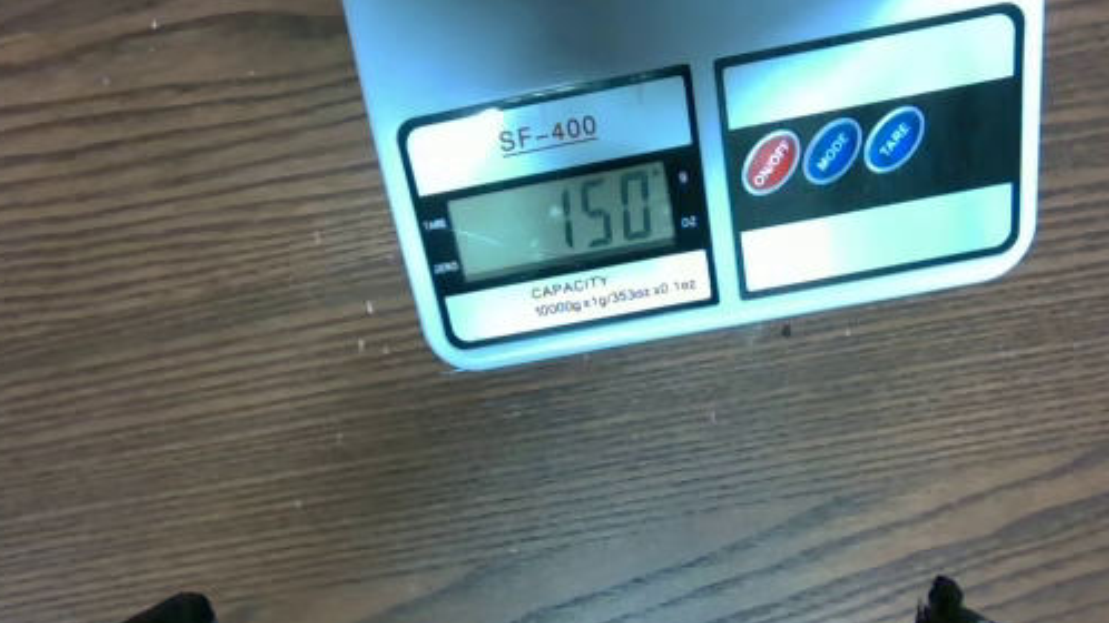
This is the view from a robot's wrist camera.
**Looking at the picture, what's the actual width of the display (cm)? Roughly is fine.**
2 cm

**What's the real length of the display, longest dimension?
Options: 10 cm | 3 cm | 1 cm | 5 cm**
5 cm

